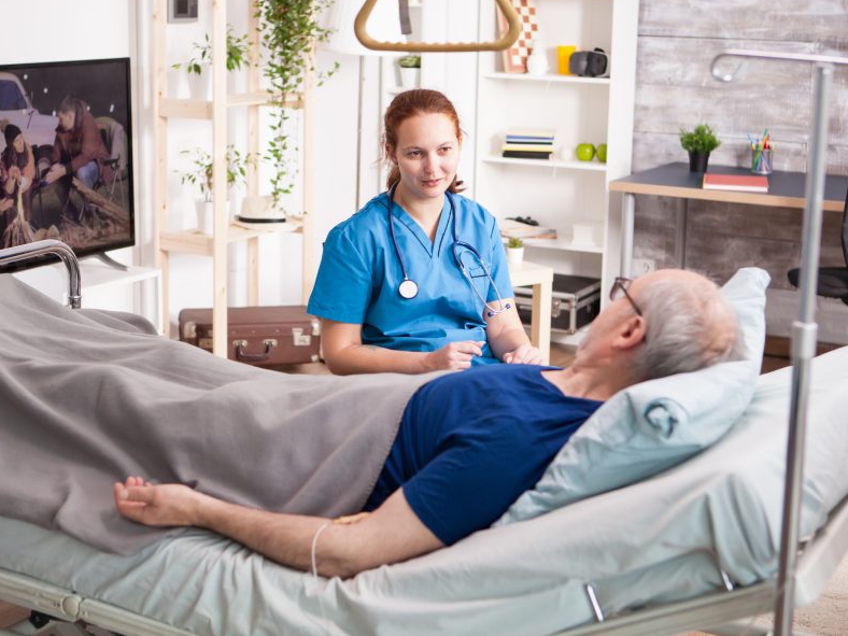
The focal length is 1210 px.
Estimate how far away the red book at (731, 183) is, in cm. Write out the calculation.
Edge pixels: (703, 181), (768, 184)
True size: about 24.1 cm
Size in the image = sqrt((768 - 703)^2 + (184 - 181)^2) = 65 px
Depth = focal length * true size / size in the image = 1210 * 24.1 / 65 = 448.6 cm
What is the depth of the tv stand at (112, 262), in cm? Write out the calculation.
Edge pixels: (96, 253), (126, 270)
True size: about 11.2 cm
Size in the image = sqrt((126 - 96)^2 + (270 - 253)^2) = 34 px
Depth = focal length * true size / size in the image = 1210 * 11.2 / 34 = 398.6 cm
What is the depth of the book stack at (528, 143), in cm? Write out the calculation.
Edge pixels: (502, 143), (554, 146)
True size: about 22.0 cm
Size in the image = sqrt((554 - 502)^2 + (146 - 143)^2) = 52 px
Depth = focal length * true size / size in the image = 1210 * 22.0 / 52 = 511.9 cm
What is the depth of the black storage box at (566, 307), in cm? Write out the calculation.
Edge pixels: (515, 301), (600, 301)
True size: about 34.8 cm
Size in the image = 600 - 515 = 85 px
Depth = focal length * true size / size in the image = 1210 * 34.8 / 85 = 495.4 cm
